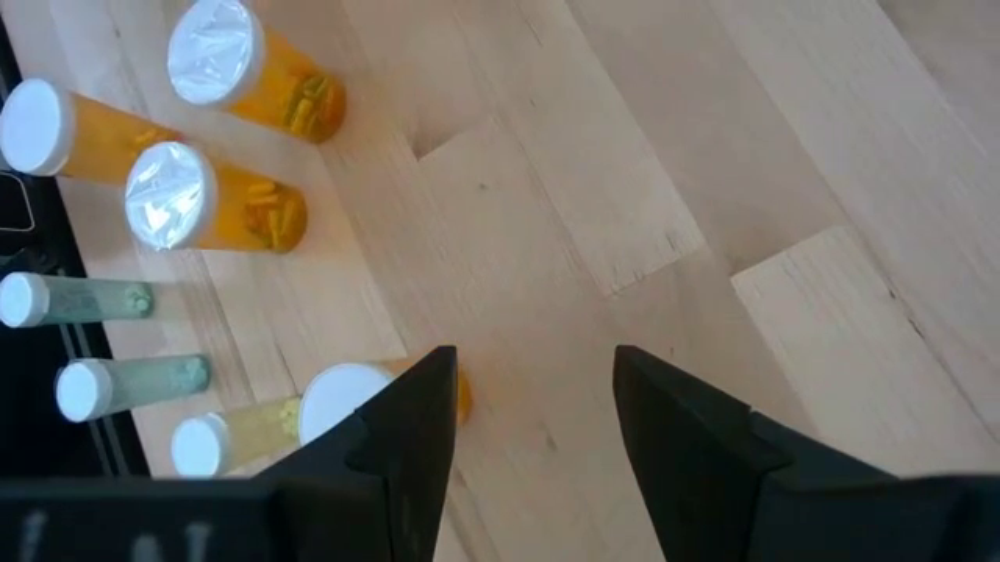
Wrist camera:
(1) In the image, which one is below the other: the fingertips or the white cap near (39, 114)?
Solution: the fingertips
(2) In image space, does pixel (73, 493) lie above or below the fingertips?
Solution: below
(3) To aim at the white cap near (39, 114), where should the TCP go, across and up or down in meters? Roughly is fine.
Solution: 0.22 meters to the left, 0.05 meters up
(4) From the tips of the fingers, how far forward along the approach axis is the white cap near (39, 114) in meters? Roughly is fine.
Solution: 0.15 meters
